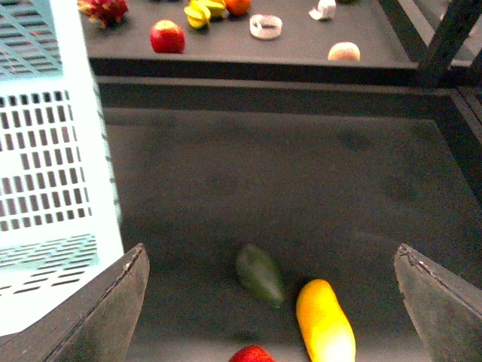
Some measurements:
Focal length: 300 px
### the dark green fruit vs the dark desk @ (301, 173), which is further away
The dark desk

### Is the dark green fruit more than 30 millimeters wide, edge to edge? Write 1 for yes and 0 for no.
1

### Before I go further, how long is the dark green fruit? Measure in millimetres.
85 millimeters

### What's the distance between the mango @ (325, 323) and the dark desk? Measure in millimetres.
283 millimeters

